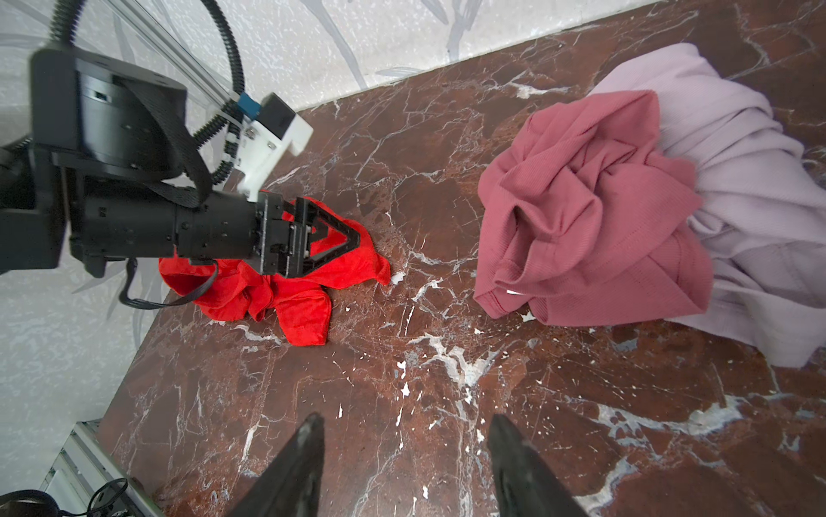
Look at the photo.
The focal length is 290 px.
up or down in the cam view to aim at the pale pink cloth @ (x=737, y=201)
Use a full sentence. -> Pointing the TCP at the pale pink cloth @ (x=737, y=201) means moving it in the image up.
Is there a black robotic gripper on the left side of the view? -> Yes, a black gripper is visible on the left.
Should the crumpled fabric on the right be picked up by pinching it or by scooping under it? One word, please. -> Pinching
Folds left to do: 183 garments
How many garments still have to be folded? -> There are 183 garments left to fold.
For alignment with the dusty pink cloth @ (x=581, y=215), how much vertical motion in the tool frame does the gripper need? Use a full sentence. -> In the gripper's frame, the dusty pink cloth @ (x=581, y=215)'s up/down displacement from the approach line is 1.9 cm up.
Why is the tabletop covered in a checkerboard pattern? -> It isn't; it has a veined, marble-like pattern.
